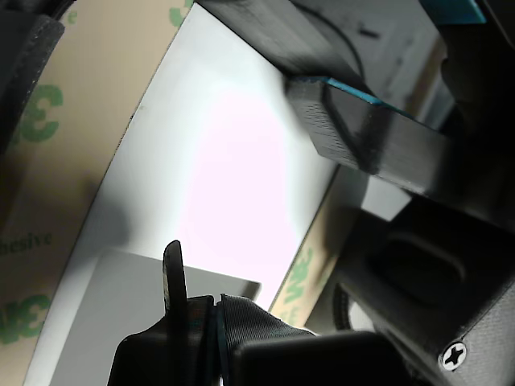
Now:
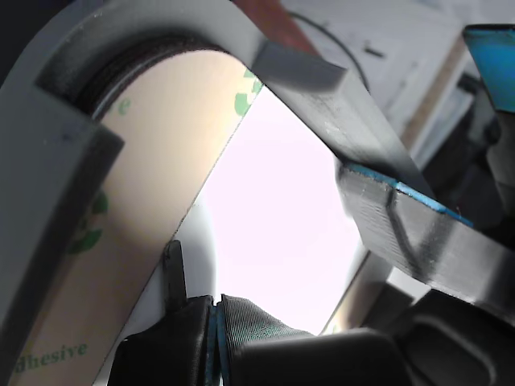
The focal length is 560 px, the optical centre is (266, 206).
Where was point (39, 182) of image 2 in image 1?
[0, 64]
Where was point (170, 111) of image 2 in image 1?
[112, 22]
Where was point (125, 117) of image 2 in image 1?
[74, 25]
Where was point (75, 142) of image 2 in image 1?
[26, 29]
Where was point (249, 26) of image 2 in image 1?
out of view
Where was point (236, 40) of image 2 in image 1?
out of view
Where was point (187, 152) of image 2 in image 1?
[131, 57]
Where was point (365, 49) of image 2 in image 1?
[359, 31]
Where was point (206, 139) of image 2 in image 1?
[147, 47]
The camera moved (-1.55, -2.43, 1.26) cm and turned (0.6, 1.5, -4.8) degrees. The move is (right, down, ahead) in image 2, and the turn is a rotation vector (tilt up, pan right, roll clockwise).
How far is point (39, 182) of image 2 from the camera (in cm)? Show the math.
Match in image 1: (0, 64)
Lens distortion: too large to triangulate
Estimated depth ≈ 6.8 cm
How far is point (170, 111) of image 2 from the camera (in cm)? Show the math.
Match in image 1: (112, 22)
Lens distortion: too large to triangulate
Estimated depth ≈ 9.5 cm
